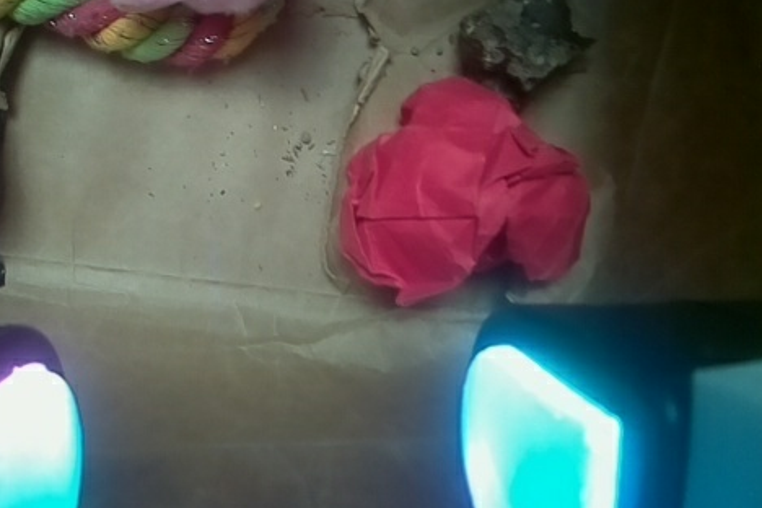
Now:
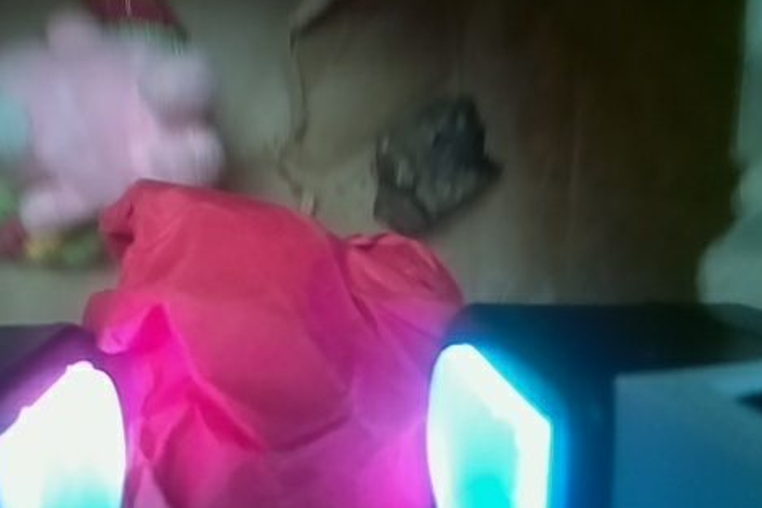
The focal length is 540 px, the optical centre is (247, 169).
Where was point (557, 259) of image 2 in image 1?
[620, 156]
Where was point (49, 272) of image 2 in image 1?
[113, 73]
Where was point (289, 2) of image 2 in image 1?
out of view
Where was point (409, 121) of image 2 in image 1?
out of view
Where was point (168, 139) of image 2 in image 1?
out of view
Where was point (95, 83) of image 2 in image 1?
out of view
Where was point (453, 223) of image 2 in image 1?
[520, 108]
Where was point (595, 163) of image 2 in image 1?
[682, 56]
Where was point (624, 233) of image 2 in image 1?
[700, 125]
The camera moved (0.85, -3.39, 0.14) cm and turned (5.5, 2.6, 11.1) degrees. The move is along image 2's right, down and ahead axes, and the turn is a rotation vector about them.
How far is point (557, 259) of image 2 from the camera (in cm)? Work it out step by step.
Same point in image 1: (620, 156)
Lens distortion: too large to triangulate
Depth ≈ 14.7 cm
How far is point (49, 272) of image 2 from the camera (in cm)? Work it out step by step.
Same point in image 1: (113, 73)
Lens distortion: small
Without the rotation = (113, 73) rotated by (-5.5, -2.6, -11.1) degrees = (77, 154)
Disparity in y = 154 - 272 = -118 px
Pixels from centre = 154 - 169 = -15 px
Depth = (focal length * move down - pixels from centre * move ahead) / disparity = (540 * (-3.39) - (-15) * 0.14) / (-118) = (-1830.6 - (-2.1)) / (-118) = -1828.5 / (-118) = 15.5 cm
